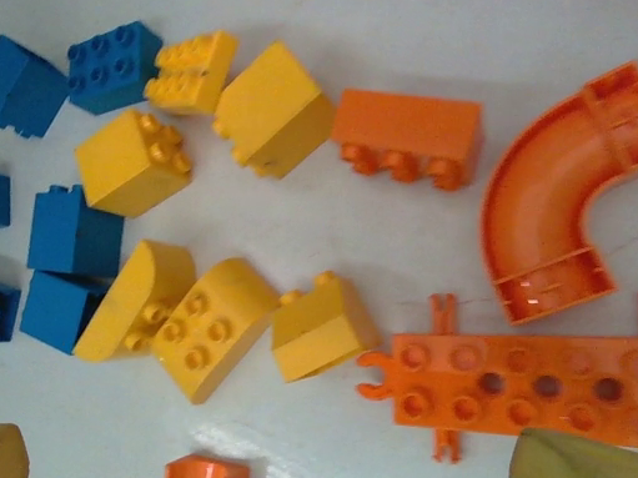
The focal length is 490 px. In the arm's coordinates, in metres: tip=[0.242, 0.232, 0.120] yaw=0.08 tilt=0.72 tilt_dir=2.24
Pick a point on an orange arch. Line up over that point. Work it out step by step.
Orange arch: pixel (602, 137)
Where the gripper would land: (379, 395)
Offset right in the image ~ 0.072 m
Offset up in the image ~ 0.085 m
Image right, in the arm's axes = (cos(yaw), sin(yaw)) = (cos(0.08), sin(0.08)) = (0.997, 0.080)
Image up, in the arm's axes = (-sin(yaw), cos(yaw)) = (-0.080, 0.997)
Move = offset right * image right + offset up * image up = 0.072 * (0.997, 0.080) + 0.085 * (-0.080, 0.997) = (0.065, 0.091) m
Goal = tip + move = (0.242, 0.232) + (0.065, 0.091) = (0.307, 0.323) m
Distance to move = sqrt(0.065**2 + 0.091**2) = 0.112 m
Lined up before moving (within 0.02 m)? 0.112 >= 0.02, so no
